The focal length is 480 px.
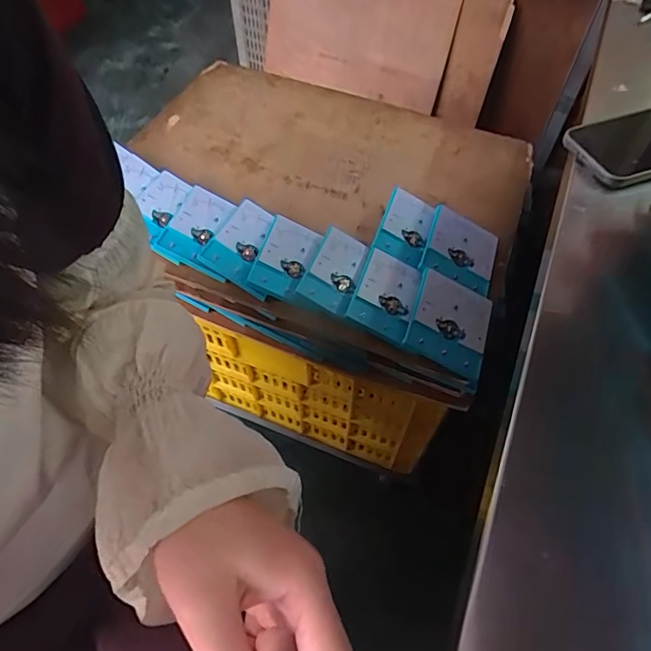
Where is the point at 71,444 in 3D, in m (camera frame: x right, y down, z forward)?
(-0.191, 0.089, 0.363)

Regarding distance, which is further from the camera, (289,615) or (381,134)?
(381,134)

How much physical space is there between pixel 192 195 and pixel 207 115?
0.813 feet

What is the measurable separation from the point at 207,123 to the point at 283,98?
14.3 centimetres

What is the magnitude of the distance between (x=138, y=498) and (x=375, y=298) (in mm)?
387

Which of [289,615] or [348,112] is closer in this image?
[289,615]

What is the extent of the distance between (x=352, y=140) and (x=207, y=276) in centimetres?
36.6

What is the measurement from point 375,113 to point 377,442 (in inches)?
22.94

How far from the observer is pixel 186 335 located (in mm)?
336

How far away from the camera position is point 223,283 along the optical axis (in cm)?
60.9

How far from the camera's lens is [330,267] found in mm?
590

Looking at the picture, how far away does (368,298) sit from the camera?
1.875ft

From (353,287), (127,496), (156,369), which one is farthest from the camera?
(353,287)

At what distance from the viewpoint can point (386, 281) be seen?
584 mm

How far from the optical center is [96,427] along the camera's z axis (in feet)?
1.031

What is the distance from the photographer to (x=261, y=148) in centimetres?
77.7

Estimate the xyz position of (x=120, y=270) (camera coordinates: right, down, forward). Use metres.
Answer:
(-0.141, -0.038, 0.331)

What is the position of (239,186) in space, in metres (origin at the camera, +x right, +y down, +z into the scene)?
(-0.134, -0.217, 0.754)

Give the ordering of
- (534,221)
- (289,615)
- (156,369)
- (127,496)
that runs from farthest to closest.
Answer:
(534,221)
(156,369)
(127,496)
(289,615)

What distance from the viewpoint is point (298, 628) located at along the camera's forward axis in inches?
8.02

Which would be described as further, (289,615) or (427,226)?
(427,226)

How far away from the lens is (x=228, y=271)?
0.591 meters

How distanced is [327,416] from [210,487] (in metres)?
0.662
